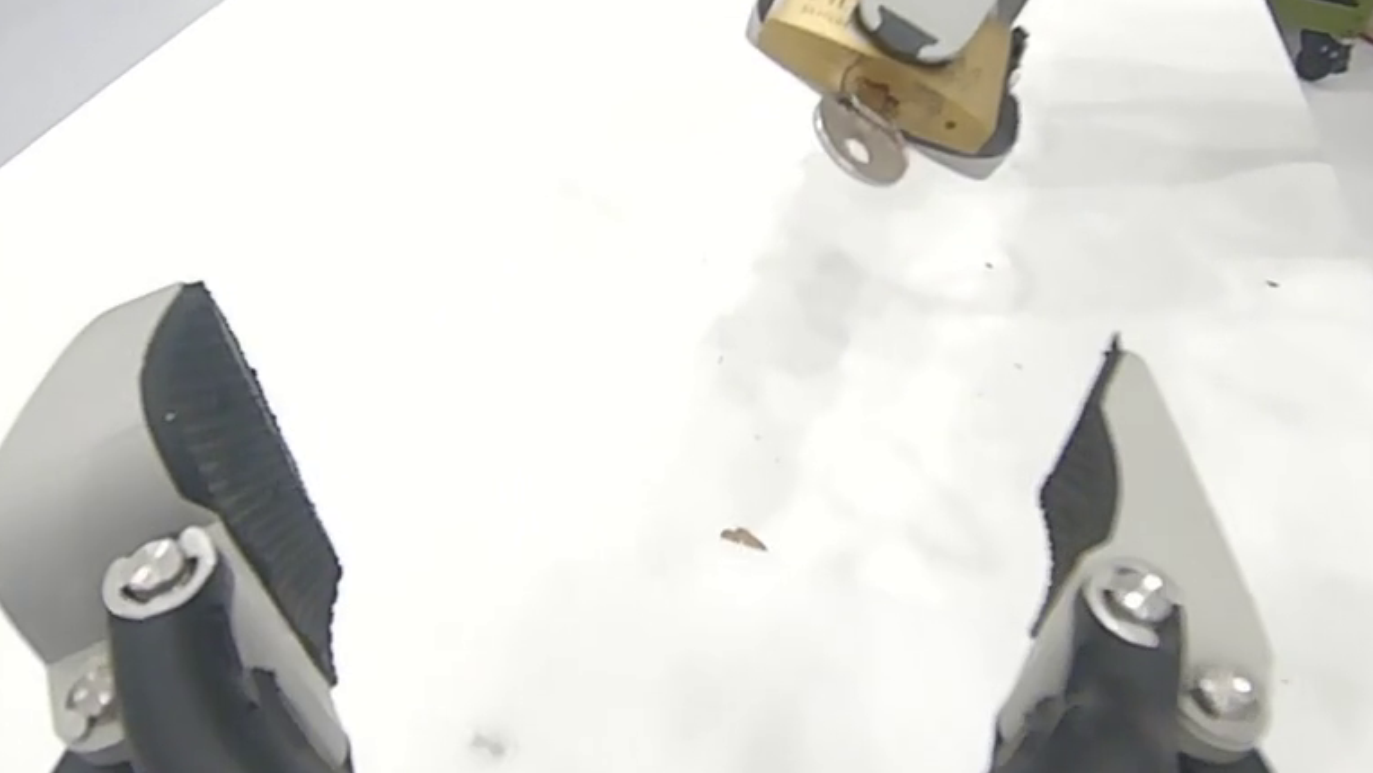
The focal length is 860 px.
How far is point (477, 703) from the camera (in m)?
0.225
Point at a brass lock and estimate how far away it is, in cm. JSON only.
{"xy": [937, 110], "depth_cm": 15.1}
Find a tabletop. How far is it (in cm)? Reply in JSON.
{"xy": [498, 292], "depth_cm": 33.0}
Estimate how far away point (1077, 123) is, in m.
0.436
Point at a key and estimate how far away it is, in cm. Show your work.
Position in the image: (859, 148)
Edge pixels: (815, 112), (902, 175)
Span in the image = √((902 − 815)² + (175 − 112)²) = 107 px
Actual span ≈ 2.0 cm
Depth = focal length × actual span / span in the image = 860 × 2.0 / 107 = 16.1 cm
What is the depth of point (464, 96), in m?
0.418
